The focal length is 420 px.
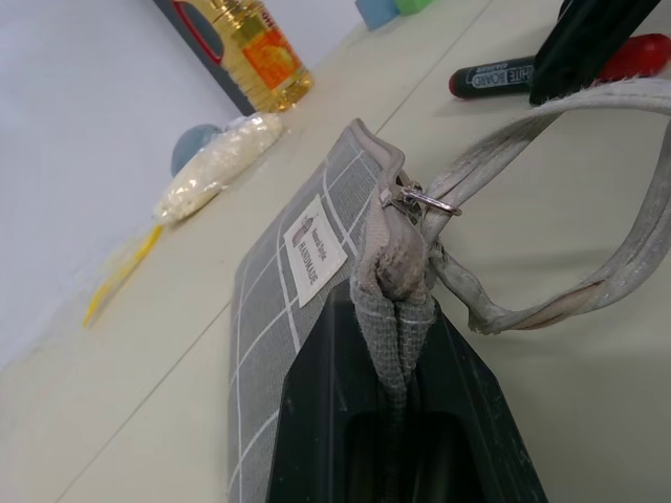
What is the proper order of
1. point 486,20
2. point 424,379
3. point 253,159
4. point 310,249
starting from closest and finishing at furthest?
point 424,379, point 310,249, point 486,20, point 253,159

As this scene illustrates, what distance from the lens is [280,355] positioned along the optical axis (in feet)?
0.452

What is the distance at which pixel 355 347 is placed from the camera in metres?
0.063

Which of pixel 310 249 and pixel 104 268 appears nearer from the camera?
pixel 310 249

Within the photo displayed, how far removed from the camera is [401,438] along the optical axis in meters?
0.062

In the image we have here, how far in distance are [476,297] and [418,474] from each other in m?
0.056

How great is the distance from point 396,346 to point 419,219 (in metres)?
0.031

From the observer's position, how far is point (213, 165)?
1.538 feet

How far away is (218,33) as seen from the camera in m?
0.540

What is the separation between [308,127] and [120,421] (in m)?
0.334

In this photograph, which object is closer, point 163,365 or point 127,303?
point 163,365

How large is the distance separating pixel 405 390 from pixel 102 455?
9.10 inches

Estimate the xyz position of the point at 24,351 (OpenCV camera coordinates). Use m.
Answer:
(-0.388, 0.123, 0.512)

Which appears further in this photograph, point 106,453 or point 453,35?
point 453,35

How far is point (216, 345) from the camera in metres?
0.234

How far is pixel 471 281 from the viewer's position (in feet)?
0.347

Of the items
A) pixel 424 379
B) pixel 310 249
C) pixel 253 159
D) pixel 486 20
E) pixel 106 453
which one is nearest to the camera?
pixel 424 379

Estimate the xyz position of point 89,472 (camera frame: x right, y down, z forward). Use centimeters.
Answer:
(-13.1, 11.7, 21.9)

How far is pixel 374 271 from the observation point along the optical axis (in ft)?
0.220

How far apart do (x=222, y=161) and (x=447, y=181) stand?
0.420m

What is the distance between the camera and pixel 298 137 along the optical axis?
1.469 ft

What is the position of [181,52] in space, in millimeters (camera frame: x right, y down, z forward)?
(-302, -398, 811)

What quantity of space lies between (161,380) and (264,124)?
32.8 cm
